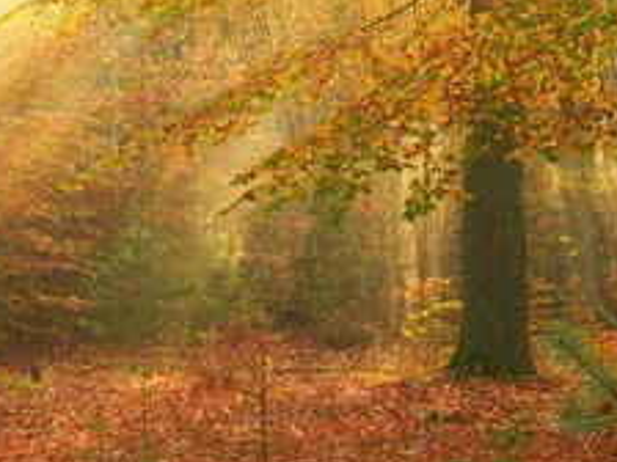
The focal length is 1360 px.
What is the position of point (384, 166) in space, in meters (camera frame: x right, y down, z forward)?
(0.46, -0.40, 8.59)

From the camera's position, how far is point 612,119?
38.2 feet

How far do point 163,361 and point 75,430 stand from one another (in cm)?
689

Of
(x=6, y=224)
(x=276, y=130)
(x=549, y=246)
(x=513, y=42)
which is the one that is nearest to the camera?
(x=513, y=42)

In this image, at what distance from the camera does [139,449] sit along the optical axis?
33.2 ft

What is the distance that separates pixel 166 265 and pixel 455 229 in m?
4.66

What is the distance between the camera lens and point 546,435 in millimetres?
10378

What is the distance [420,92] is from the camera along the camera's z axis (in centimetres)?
884

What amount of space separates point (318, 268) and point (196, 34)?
6.26 metres

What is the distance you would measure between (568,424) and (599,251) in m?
23.6

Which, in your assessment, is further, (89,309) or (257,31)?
(257,31)

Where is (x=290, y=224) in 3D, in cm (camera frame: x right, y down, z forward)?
(-33, -12, 2438)

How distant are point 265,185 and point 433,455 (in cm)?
242

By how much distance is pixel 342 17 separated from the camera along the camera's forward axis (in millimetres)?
20910

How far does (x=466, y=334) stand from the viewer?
13274 mm

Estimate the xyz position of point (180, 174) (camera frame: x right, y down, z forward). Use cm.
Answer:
(-205, -90, 2175)

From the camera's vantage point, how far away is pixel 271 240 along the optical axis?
24.1m

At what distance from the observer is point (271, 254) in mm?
23535

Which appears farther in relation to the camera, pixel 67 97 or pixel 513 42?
pixel 67 97

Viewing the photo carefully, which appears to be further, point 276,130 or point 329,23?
point 276,130

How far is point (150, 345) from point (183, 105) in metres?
4.62

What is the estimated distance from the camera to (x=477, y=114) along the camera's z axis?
9.33 m

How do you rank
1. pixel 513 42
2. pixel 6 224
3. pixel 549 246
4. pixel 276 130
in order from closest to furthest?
1. pixel 513 42
2. pixel 6 224
3. pixel 549 246
4. pixel 276 130
